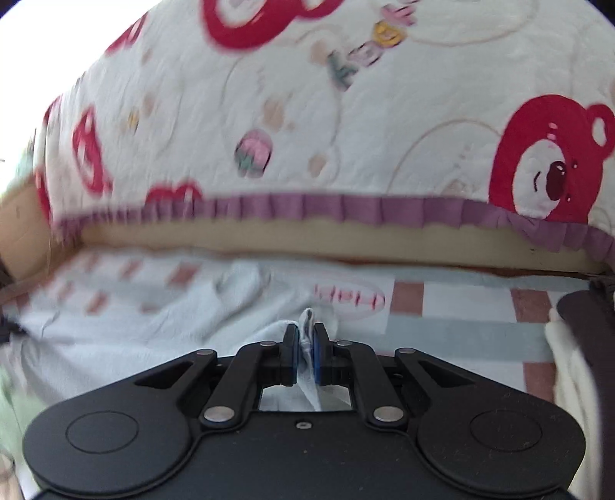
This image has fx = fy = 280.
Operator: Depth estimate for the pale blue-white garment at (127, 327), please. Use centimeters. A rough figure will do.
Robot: 45 centimeters
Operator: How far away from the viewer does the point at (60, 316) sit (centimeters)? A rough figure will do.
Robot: 53 centimeters
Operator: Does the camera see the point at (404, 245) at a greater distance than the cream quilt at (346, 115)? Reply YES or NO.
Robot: YES
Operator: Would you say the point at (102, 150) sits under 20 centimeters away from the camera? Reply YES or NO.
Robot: NO
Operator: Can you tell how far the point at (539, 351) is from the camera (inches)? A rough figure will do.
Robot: 10 inches
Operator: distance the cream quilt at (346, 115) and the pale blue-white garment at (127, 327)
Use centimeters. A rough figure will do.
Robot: 51 centimeters
